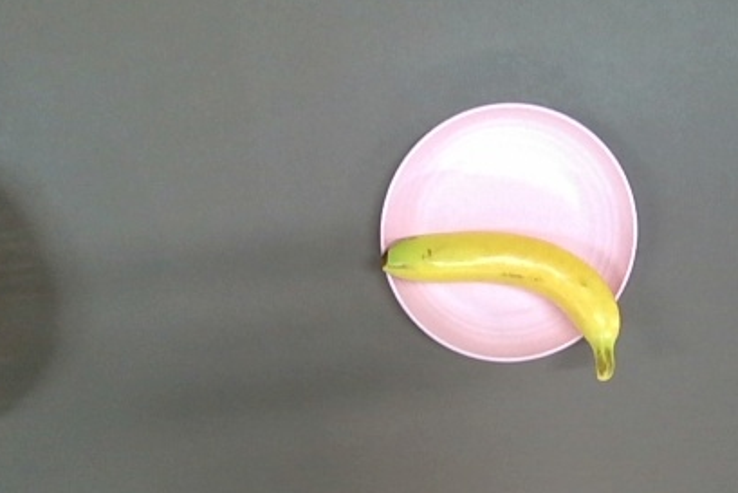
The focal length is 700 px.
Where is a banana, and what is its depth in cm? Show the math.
Position in the image: (473, 255)
Opposite edges: (424, 235), (618, 332)
Size in the image = sqrt((618 - 424)^2 + (332 - 235)^2) = 217 px
Real size ≈ 16.3 cm
Distance = focal length * real size / size in the image = 700 * 16.3 / 217 = 52.6 cm
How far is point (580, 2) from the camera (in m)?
0.514
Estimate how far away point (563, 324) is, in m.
0.567
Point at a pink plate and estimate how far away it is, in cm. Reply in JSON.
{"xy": [516, 168], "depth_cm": 54.0}
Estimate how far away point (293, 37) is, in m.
0.516
